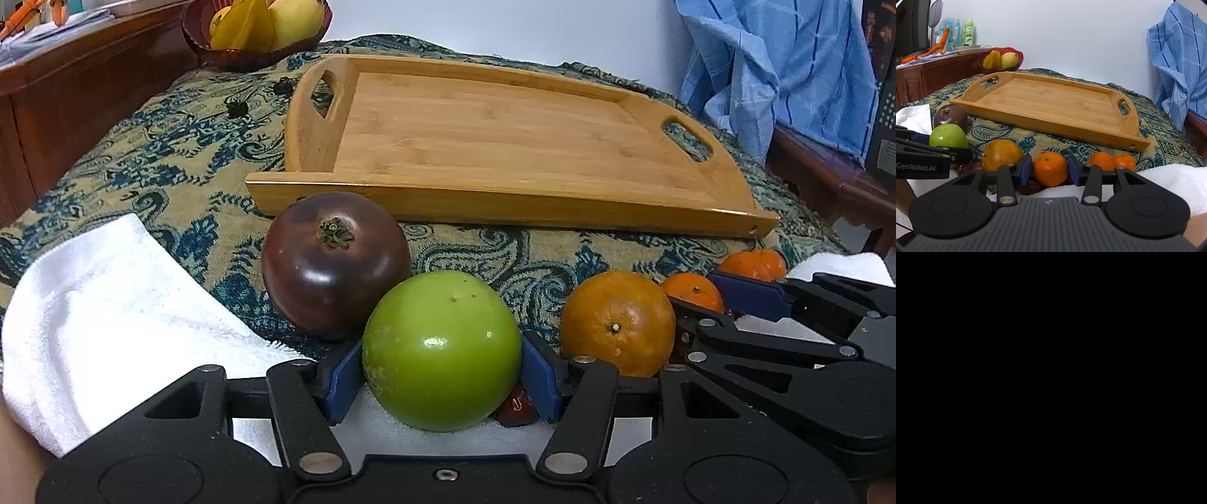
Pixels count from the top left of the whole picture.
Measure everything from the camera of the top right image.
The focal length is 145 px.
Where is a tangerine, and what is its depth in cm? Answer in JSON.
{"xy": [1050, 169], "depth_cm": 13.0}
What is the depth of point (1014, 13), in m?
0.654
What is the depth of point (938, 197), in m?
0.046
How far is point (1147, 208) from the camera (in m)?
0.043
